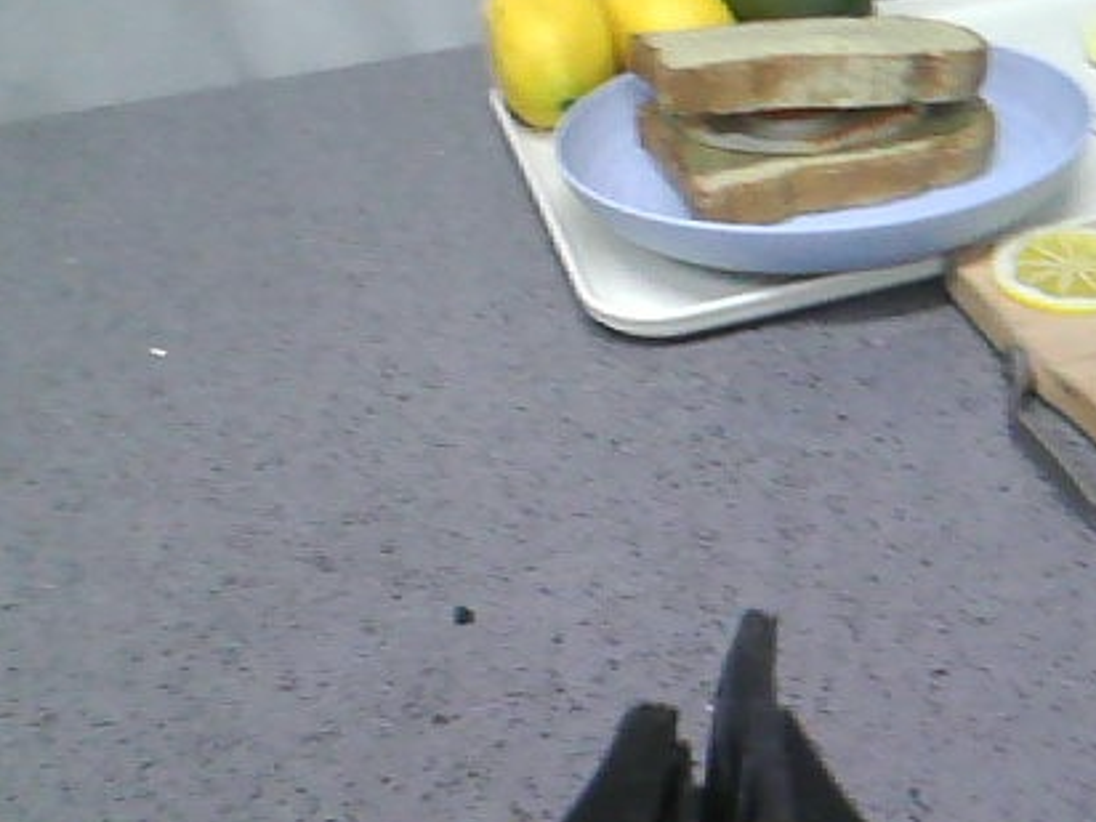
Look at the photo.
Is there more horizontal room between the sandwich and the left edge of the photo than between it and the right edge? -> yes
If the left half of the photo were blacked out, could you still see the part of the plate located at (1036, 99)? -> yes
